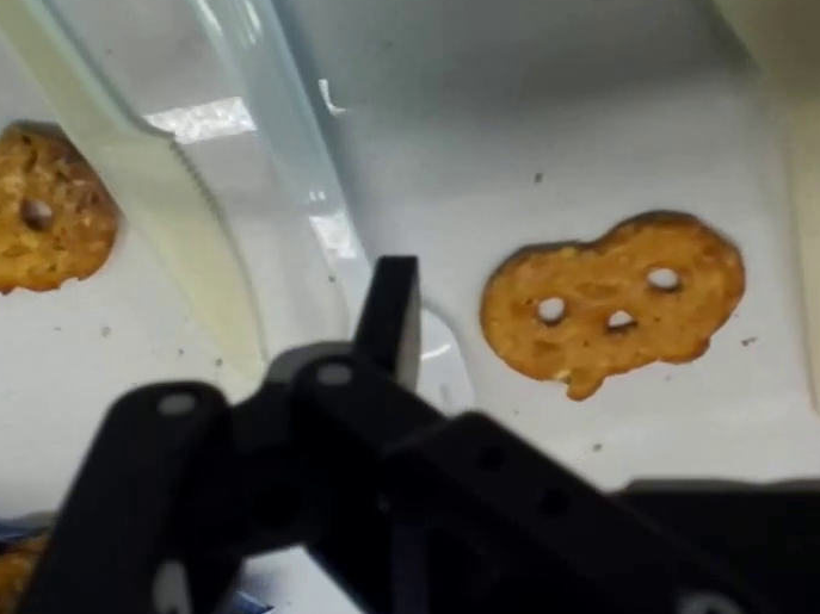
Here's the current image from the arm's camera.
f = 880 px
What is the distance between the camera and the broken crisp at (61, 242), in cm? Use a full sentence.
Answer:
In this image, the depth of the broken crisp at (61, 242) is roughly 18.8 cm.
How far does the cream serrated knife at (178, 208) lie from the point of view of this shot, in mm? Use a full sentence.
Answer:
The z-distance from the camera to the cream serrated knife at (178, 208) is 189 mm.
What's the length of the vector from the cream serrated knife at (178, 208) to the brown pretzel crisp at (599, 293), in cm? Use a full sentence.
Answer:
The distance separating the cream serrated knife at (178, 208) and the brown pretzel crisp at (599, 293) is roughly 9.6 cm.
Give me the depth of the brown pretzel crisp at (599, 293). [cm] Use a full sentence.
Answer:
The z-distance from the camera to the brown pretzel crisp at (599, 293) is 20.2 cm.
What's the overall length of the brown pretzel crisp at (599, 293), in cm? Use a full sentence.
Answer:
The length of the brown pretzel crisp at (599, 293) is about 6.1 cm.
